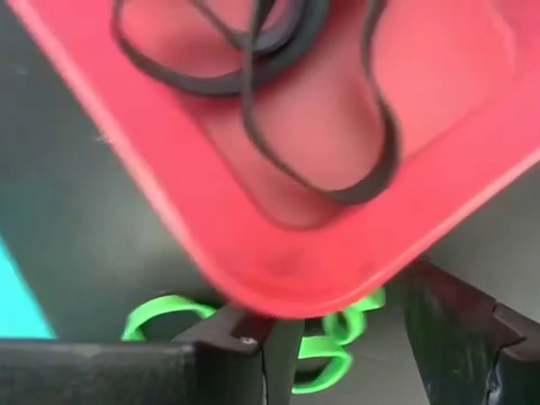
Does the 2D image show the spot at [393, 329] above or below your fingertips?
below
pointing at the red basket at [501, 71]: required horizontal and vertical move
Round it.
2 inches right; 2 inches up
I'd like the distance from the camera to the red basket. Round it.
5 inches
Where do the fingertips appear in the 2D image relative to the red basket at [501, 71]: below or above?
below
